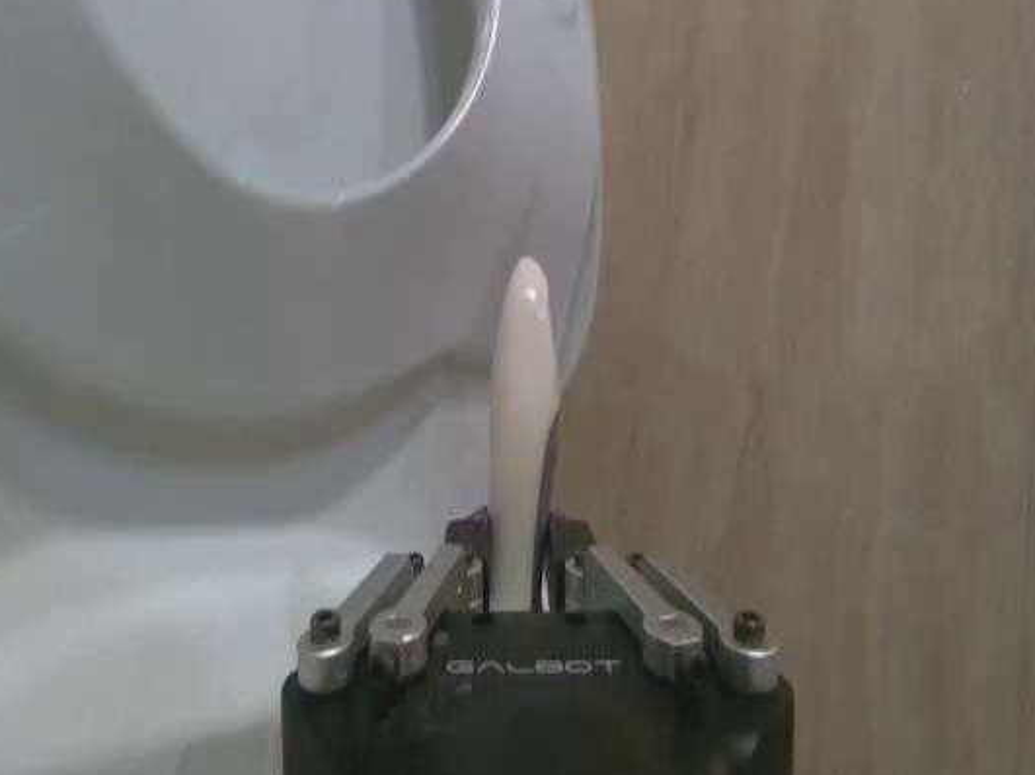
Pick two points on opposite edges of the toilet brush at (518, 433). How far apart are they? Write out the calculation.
Physical size: about 1.9 cm
Edges: (489, 433), (549, 434)
Size in pixels = sqrt((549 - 489)^2 + (434 - 433)^2) = 60 px
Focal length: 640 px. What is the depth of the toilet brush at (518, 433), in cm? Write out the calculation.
Distance from the camera = focal length * physical size / size in pixels = 640 * 1.9 / 60 = 20.3 cm
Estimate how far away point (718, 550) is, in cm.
62.8
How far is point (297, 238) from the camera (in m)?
0.250
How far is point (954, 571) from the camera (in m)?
0.495
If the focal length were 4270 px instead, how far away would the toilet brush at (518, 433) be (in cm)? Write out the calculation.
Distance from the camera = focal length * physical size / size in pixels = 4270 * 1.9 / 60 = 135.2 cm
